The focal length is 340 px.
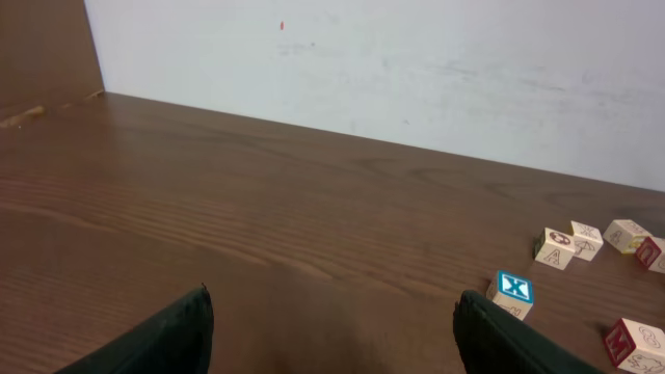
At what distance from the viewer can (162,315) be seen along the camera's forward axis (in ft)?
0.244

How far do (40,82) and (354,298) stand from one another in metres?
0.606

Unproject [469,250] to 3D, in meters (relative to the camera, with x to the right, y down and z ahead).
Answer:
(0.151, 0.071, 0.380)

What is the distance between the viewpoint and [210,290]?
29.4 cm

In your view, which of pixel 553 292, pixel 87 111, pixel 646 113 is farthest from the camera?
pixel 87 111

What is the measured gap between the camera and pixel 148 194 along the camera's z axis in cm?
39.9

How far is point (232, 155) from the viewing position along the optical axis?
0.504m

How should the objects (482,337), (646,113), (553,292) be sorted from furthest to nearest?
(646,113) → (553,292) → (482,337)

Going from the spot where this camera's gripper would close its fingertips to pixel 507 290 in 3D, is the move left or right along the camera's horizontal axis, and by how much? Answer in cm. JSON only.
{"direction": "right", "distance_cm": 15.2}

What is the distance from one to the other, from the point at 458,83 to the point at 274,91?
12.21 inches

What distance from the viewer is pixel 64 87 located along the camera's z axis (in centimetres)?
57.6

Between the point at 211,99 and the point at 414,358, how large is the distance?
0.555 m

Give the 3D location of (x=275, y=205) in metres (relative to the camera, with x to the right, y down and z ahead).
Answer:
(-0.072, 0.021, 0.410)

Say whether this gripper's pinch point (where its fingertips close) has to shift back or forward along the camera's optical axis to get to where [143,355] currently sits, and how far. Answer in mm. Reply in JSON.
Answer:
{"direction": "back", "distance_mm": 31}

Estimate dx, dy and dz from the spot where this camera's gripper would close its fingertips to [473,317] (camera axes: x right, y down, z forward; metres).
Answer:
(0.036, 0.000, -0.009)

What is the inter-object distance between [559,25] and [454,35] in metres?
0.143

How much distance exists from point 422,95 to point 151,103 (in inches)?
19.67

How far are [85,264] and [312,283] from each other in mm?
205

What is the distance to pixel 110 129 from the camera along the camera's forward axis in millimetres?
531

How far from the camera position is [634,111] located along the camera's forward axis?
51.4cm

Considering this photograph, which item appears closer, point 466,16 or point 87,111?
point 466,16

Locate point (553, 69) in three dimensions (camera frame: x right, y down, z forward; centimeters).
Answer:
(32.9, -17.9, 50.4)

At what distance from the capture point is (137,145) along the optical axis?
0.496m

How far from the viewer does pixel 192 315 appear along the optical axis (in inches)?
3.37

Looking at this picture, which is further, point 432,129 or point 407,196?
point 432,129

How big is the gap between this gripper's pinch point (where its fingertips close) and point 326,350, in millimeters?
188

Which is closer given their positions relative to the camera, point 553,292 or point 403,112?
point 553,292
